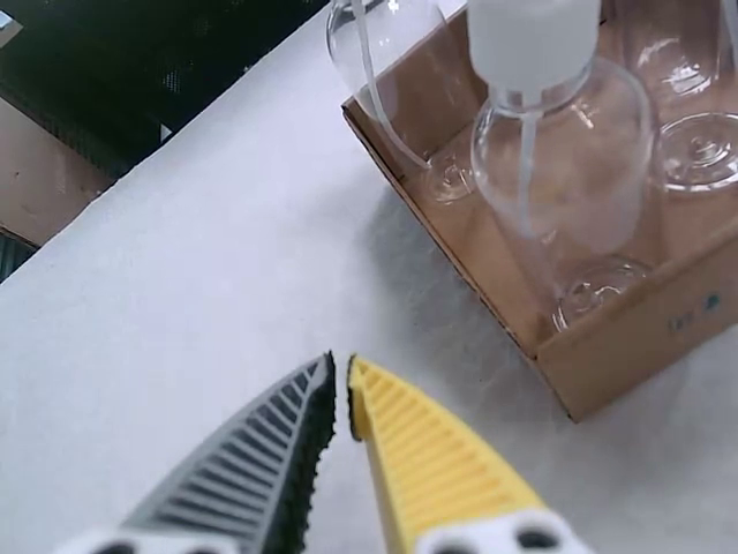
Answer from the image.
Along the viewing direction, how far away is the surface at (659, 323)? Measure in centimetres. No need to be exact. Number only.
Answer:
13
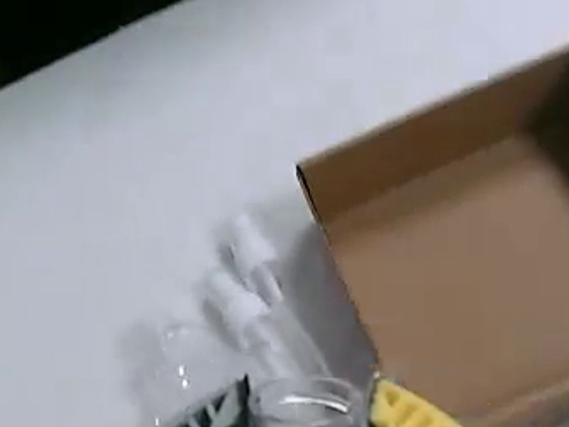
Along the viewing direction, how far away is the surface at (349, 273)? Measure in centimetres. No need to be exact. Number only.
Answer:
38
